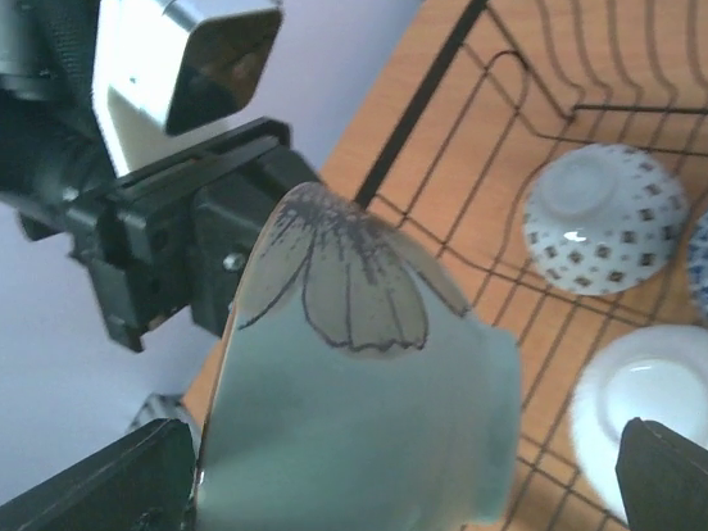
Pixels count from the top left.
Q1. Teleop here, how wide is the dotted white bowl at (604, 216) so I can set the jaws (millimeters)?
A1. It's about 109 mm across.

